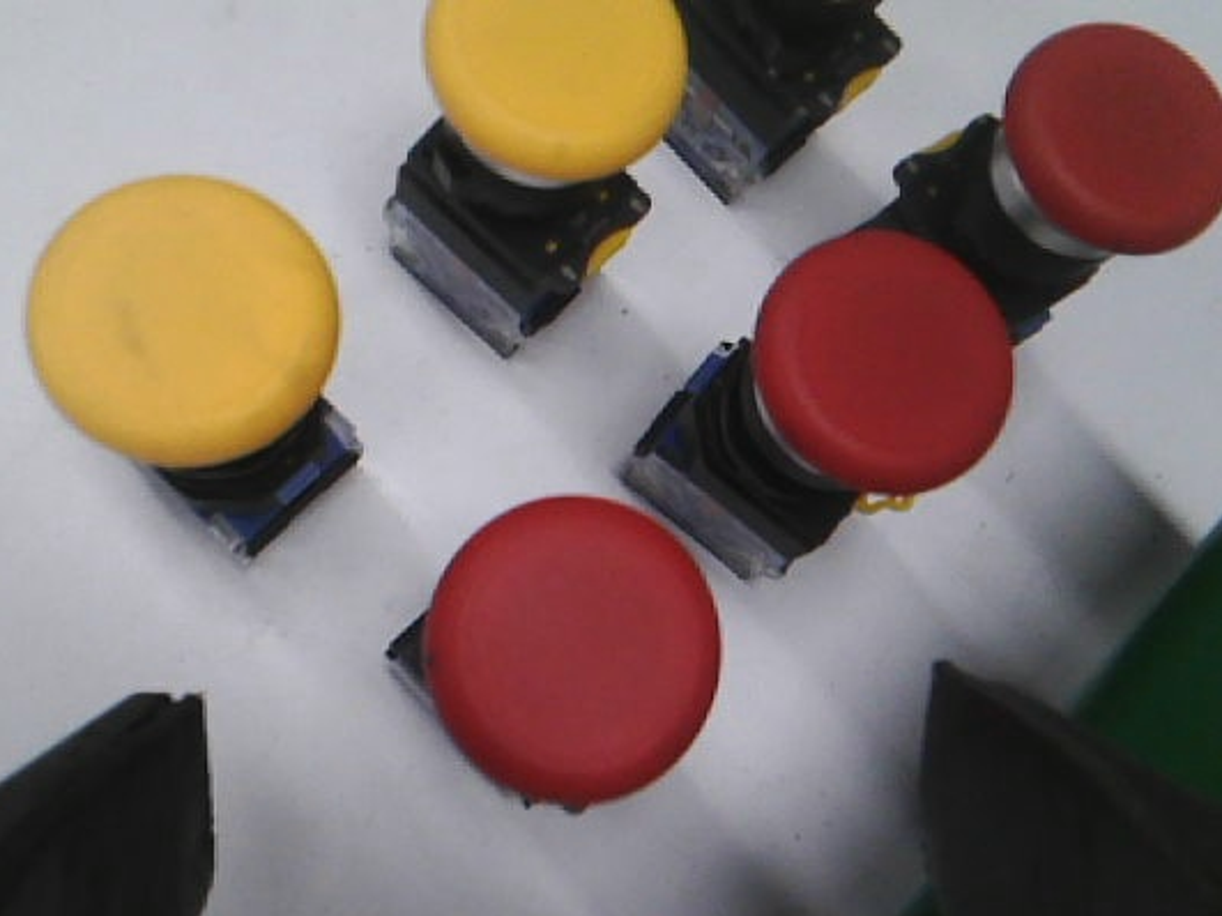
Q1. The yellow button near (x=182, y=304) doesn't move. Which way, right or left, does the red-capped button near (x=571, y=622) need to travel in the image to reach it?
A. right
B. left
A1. B

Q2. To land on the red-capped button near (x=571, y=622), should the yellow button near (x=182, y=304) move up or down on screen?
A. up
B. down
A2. B

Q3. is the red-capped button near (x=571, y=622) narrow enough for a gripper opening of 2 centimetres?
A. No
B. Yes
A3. A

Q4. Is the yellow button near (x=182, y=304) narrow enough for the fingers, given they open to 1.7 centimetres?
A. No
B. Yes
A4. A

